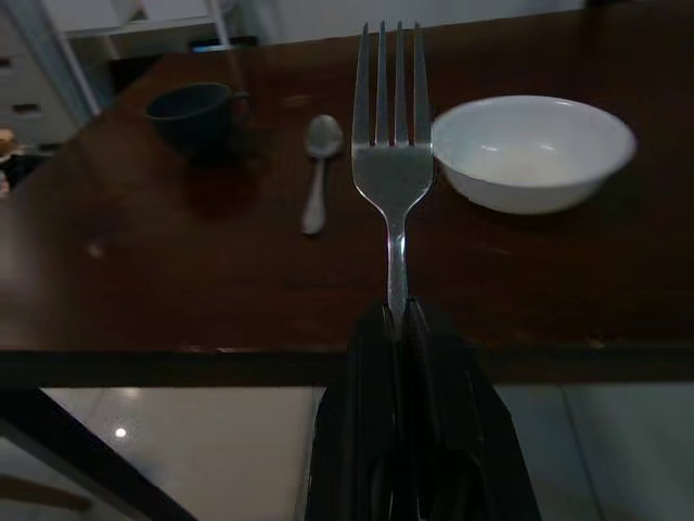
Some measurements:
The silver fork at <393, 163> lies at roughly 0.13 metres from the camera.
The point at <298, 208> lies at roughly 0.39 metres from the camera.
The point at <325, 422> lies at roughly 0.07 metres from the camera.
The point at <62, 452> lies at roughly 0.46 metres from the camera.
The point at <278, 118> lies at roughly 0.53 metres from the camera.
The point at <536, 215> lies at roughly 0.33 metres from the camera.
